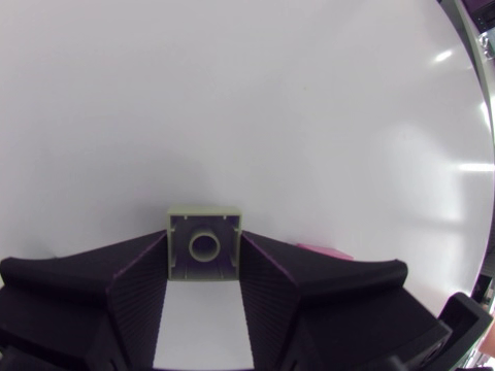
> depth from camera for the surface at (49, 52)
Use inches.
3.6 inches
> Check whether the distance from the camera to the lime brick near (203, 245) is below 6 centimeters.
no
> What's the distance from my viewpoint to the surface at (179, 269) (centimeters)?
9.4 centimeters
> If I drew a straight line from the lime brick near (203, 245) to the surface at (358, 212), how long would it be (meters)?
0.107 meters
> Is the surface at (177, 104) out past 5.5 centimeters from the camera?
yes
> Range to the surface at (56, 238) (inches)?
3.9 inches
